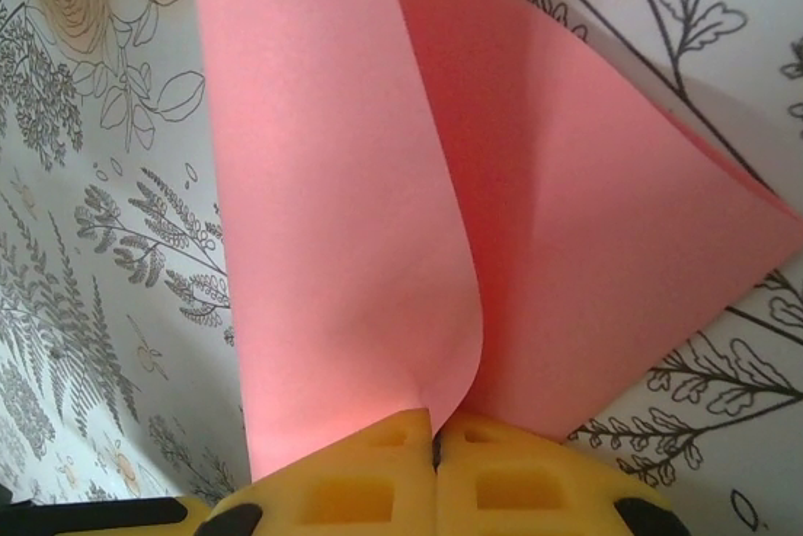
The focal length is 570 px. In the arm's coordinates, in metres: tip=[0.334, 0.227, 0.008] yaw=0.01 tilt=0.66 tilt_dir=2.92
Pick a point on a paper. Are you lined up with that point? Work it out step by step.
Paper: at (616, 236)
Spot straight below the gripper: (441, 431)
Error right in the picture ~ 0.027 m
Error up in the picture ~ 0.041 m
Picture right, in the arm's axes = (cos(yaw), sin(yaw)) = (cos(0.01), sin(0.01)) = (1.000, 0.010)
Picture up, in the arm's axes = (-sin(yaw), cos(yaw)) = (-0.010, 1.000)
Move = error right * picture right + error up * picture up = 0.027 * (1.000, 0.010) + 0.041 * (-0.010, 1.000) = (0.027, 0.041) m
Target = tip + move = (0.334, 0.227) + (0.027, 0.041) = (0.361, 0.268) m
Length of the move = sqrt(0.027**2 + 0.041**2) = 0.049 m
Lined up (within 0.02 m)? 0.049 >= 0.02, so no
